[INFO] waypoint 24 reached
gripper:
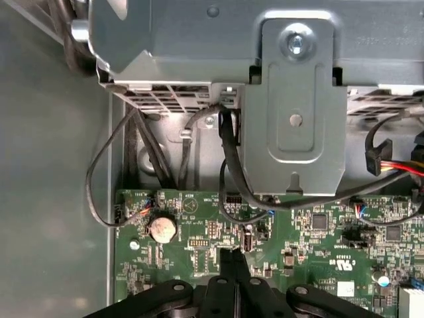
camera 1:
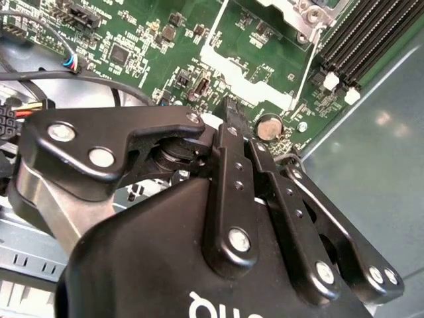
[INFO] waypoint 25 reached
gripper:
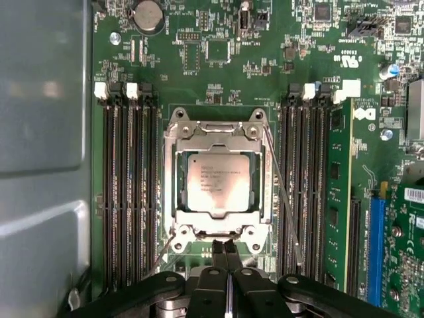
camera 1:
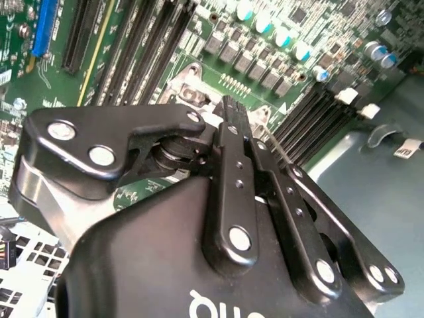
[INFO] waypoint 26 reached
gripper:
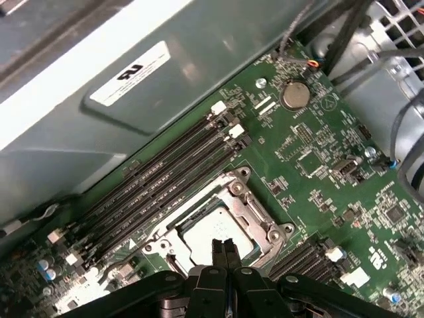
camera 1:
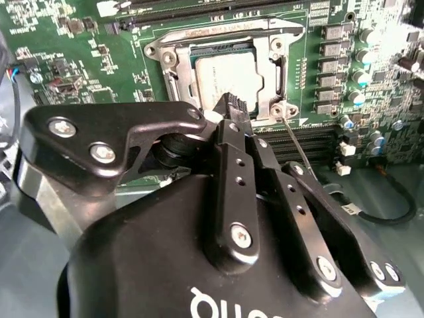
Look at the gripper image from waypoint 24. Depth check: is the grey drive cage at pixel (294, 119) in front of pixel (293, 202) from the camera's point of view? yes
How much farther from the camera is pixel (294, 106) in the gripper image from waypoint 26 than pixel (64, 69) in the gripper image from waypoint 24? 5.4 centimeters
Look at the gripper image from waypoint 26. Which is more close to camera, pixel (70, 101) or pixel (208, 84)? pixel (70, 101)
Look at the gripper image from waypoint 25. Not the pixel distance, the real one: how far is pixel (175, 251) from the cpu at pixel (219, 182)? ~6.1 centimeters
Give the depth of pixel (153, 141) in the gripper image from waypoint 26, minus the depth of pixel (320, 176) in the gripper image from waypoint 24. 7.8 centimeters
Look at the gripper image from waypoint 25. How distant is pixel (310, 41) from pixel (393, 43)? ~6.0 centimeters
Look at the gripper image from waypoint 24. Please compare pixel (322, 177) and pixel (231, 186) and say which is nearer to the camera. pixel (322, 177)
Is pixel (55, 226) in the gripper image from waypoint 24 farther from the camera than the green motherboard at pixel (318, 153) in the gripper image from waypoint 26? no
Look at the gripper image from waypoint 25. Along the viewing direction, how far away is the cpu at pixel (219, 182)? ~18.2 centimeters
